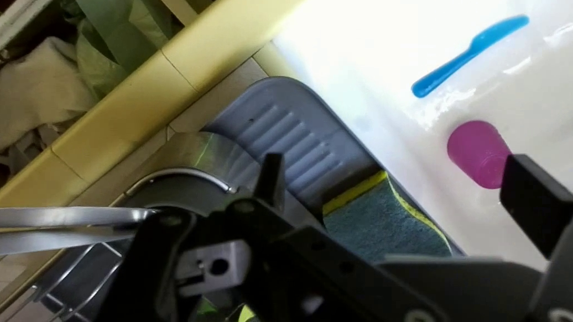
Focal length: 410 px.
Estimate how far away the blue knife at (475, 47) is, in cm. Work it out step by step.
Actual span: about 17.2 cm
Edges: (412, 92), (523, 14)
Span in the image = sqrt((523 - 412)^2 + (92 - 14)^2) = 136 px
Depth = focal length * actual span / span in the image = 410 * 17.2 / 136 = 51.9 cm
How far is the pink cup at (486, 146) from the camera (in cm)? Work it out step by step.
Actual span: about 7.0 cm
Edges: (464, 172), (499, 133)
Span in the image = sqrt((499 - 464)^2 + (172 - 133)^2) = 52 px
Depth = focal length * actual span / span in the image = 410 * 7.0 / 52 = 55.2 cm
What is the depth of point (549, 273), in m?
0.079
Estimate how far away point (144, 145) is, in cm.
40.2
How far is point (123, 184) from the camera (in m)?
0.413
